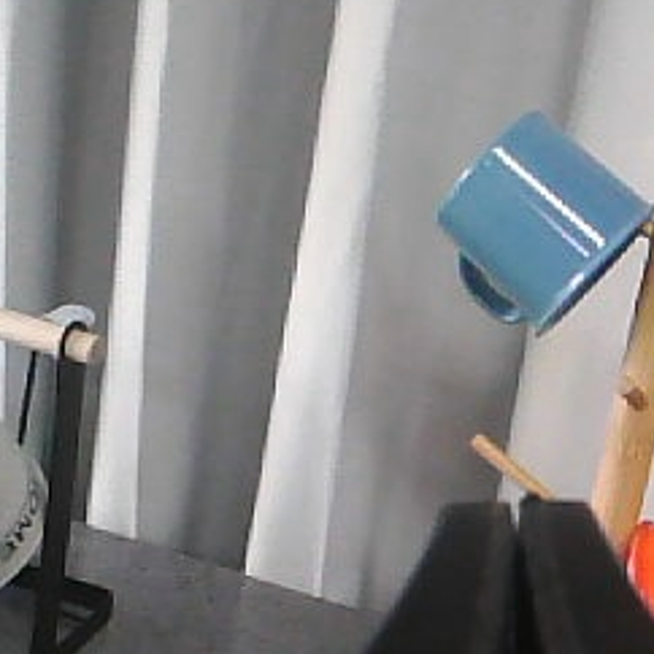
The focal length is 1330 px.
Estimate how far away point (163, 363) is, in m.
0.74
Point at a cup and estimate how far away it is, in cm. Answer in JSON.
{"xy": [539, 220], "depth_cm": 52.9}
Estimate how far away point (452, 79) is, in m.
0.68
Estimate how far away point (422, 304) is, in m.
0.71
